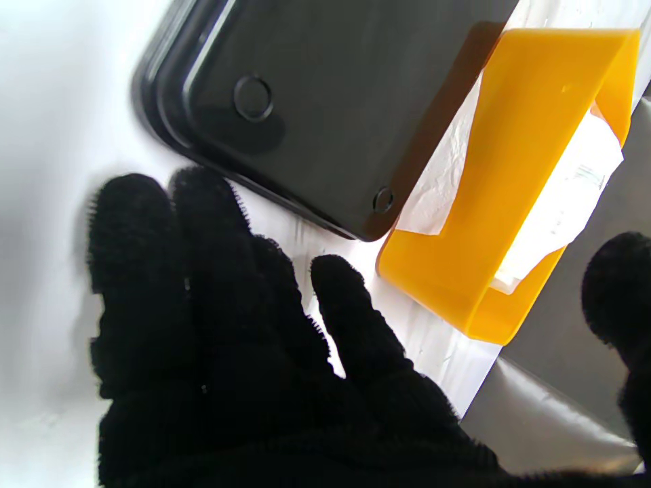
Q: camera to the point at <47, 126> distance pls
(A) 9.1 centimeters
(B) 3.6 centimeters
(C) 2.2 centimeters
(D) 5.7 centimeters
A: (A) 9.1 centimeters
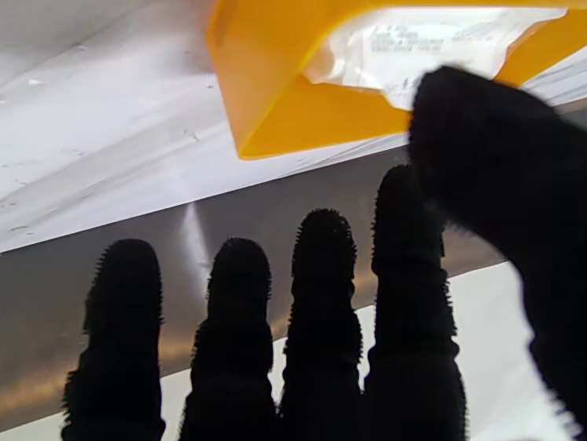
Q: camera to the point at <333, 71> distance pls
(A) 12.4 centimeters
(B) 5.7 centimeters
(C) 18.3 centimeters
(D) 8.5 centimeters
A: (C) 18.3 centimeters
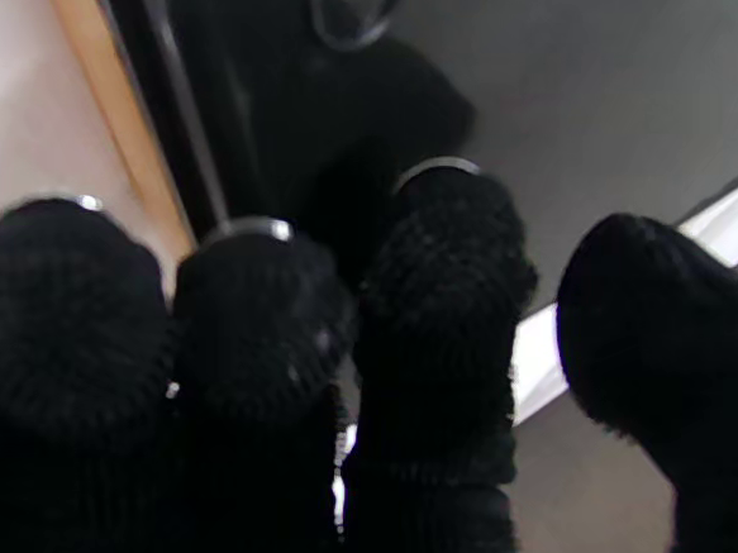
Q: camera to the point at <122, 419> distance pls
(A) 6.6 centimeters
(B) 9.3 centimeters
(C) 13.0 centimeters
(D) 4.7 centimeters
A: (A) 6.6 centimeters
